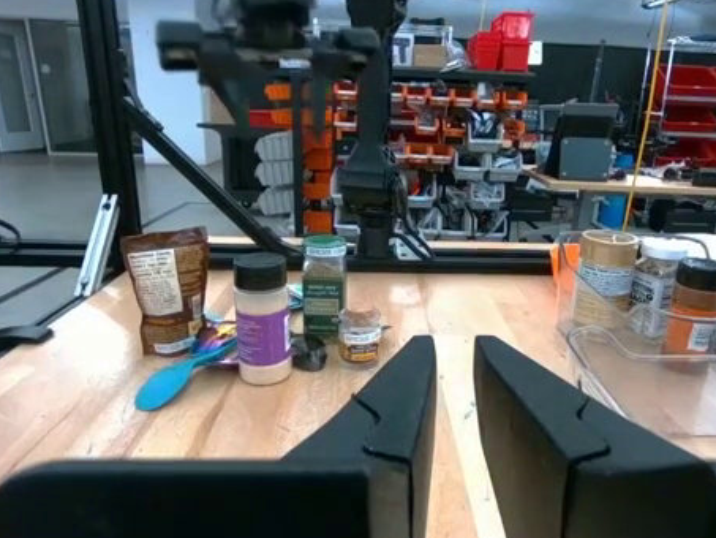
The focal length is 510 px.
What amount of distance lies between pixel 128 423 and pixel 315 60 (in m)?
0.329

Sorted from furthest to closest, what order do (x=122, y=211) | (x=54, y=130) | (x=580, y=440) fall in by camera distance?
(x=54, y=130)
(x=122, y=211)
(x=580, y=440)

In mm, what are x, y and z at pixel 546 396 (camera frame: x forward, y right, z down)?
(73, 28, 19)

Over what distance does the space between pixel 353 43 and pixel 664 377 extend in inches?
16.65

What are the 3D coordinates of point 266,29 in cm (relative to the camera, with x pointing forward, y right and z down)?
(42.1, -7.3, -19.4)

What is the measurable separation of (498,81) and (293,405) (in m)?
2.041

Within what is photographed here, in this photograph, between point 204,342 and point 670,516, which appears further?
point 204,342

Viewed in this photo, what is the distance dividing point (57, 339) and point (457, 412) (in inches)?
15.99

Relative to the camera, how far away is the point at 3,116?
4.948 metres

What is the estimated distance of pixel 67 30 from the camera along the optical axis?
15.740ft

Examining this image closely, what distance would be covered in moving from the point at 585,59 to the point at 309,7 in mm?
4796

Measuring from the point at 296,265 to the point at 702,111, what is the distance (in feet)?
12.378

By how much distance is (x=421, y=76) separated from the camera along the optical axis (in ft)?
7.148

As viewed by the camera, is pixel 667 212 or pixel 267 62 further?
pixel 667 212

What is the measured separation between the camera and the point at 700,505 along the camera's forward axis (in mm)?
35

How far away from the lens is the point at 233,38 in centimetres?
41.7

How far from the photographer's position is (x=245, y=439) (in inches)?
15.17

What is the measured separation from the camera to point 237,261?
1.436 feet

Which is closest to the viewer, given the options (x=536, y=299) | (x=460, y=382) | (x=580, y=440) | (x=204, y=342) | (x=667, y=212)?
(x=580, y=440)

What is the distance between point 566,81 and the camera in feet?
14.636

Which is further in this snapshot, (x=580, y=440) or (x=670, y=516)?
(x=580, y=440)

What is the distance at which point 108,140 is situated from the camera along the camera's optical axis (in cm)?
70.7

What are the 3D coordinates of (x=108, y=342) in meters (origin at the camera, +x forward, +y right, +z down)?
(0.537, -0.249, 0.074)
